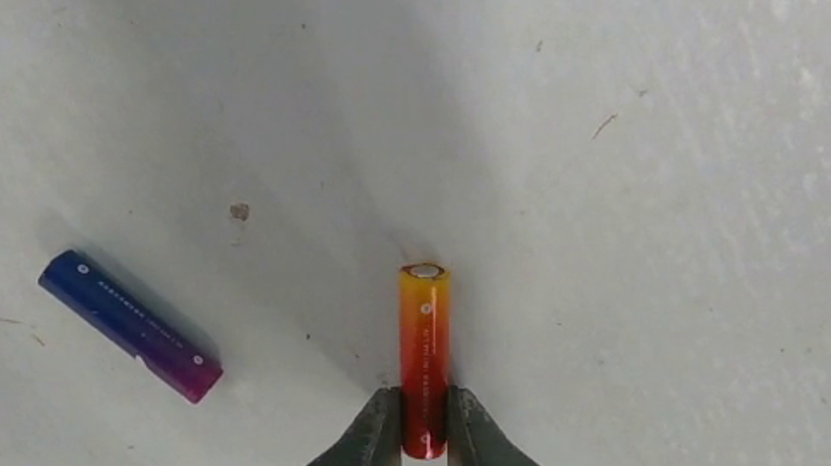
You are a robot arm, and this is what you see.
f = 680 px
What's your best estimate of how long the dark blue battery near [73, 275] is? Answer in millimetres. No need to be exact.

42 millimetres

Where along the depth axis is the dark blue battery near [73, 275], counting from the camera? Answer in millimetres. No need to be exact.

143 millimetres

